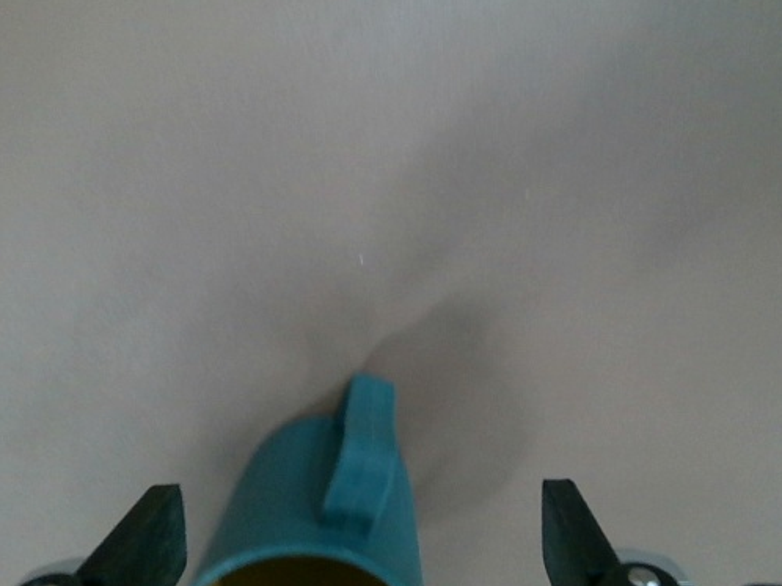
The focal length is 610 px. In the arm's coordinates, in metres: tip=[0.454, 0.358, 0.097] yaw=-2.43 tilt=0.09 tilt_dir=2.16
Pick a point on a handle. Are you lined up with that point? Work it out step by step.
Handle: at (360, 484)
Where the gripper would land: (367, 467)
Gap right in the image ≈ -0.003 m
Gap up in the image ≈ -0.004 m
Image right, in the arm's axes = (cos(yaw), sin(yaw)) = (cos(-2.43), sin(-2.43)) = (-0.757, -0.653)
Image up, in the arm's axes = (-sin(yaw), cos(yaw)) = (0.653, -0.757)
Move = gap right * image right + gap up * image up = -0.003 * (-0.757, -0.653) + (-0.004) * (0.653, -0.757) = (0.000, 0.005) m
Target = tip + move = (0.454, 0.358) + (0.000, 0.005) = (0.454, 0.363) m
Distance to move = sqrt(0.000^2 + 0.005^2) = 0.005 m
Lined up (within 0.02 m)? 0.005 < 0.02, so yes
